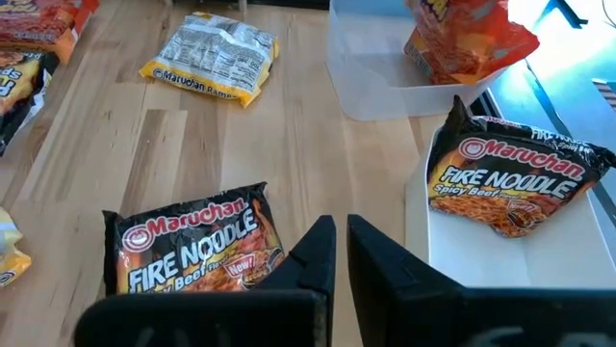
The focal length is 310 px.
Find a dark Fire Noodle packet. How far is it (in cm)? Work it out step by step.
Position in the image: (191, 245)
Edges: (104, 263), (276, 231)
Size in the image = sqrt((276 - 104)^2 + (263 - 231)^2) = 175 px
True size ≈ 13.4 cm
Distance = focal length * true size / size in the image = 310 * 13.4 / 175 = 23.7 cm
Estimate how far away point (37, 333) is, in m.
0.229
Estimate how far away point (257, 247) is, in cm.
25.3
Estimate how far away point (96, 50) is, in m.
0.384
